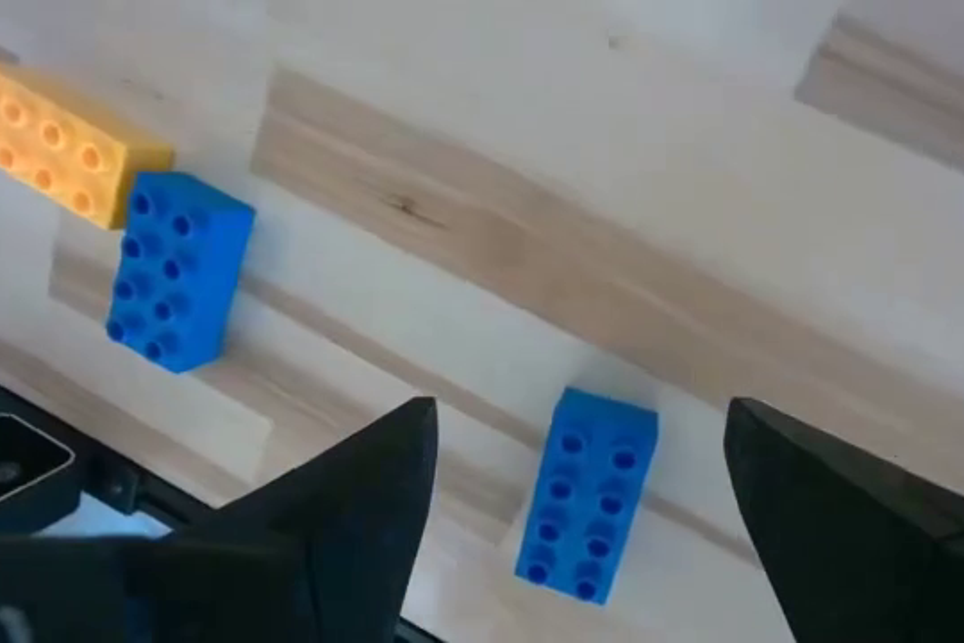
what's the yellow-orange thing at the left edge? It's a studded plastic toy building brick, partly cut off by the frame.
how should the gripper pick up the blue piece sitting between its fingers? Close the fingers gently on its flat opposite sides, keeping it level so it doesn't twist or slip.
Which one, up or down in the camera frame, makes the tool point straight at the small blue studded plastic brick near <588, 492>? Down.
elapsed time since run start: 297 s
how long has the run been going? The run has been going for 297 s.
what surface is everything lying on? a light wood-grain surface
